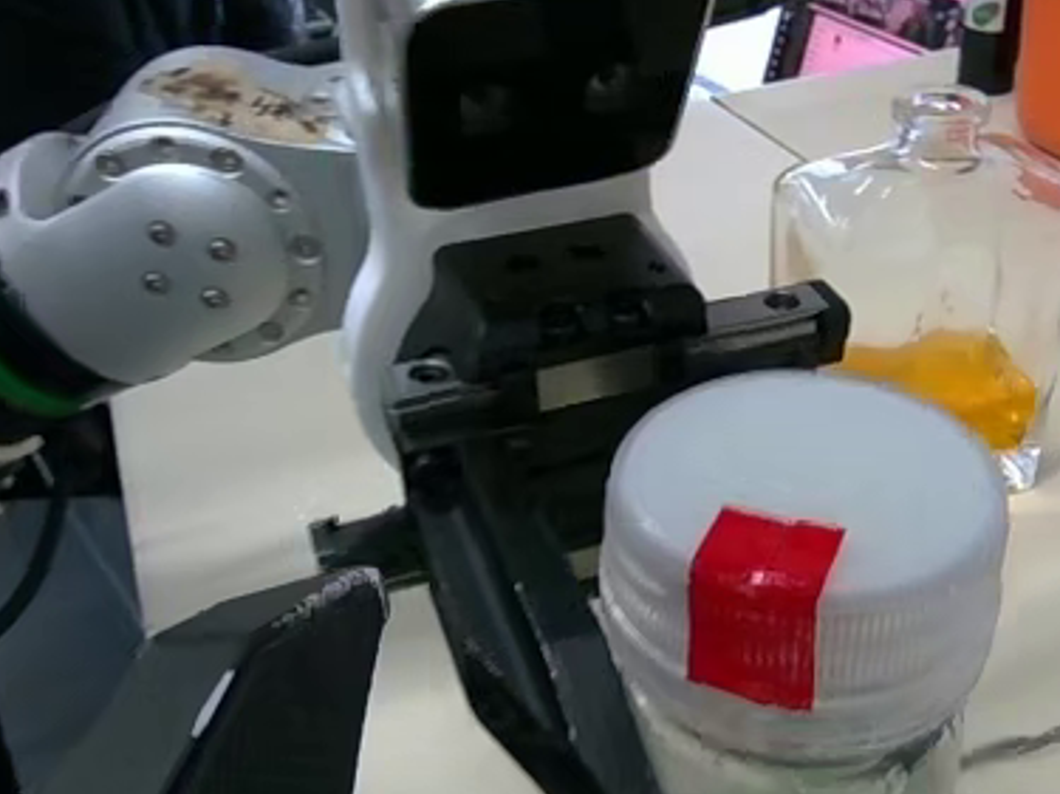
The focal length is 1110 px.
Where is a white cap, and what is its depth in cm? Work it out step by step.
Location: (747, 459)
Opposite edges: (605, 544), (998, 582)
Span in pixels = √((998 - 605)² + (582 - 544)²) = 395 px
True span ≈ 3.3 cm
Depth = focal length × true span / span in pixels = 1110 × 3.3 / 395 = 9.3 cm
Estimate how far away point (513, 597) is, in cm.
13.7
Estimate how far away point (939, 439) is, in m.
0.100
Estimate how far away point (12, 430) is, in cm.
26.4
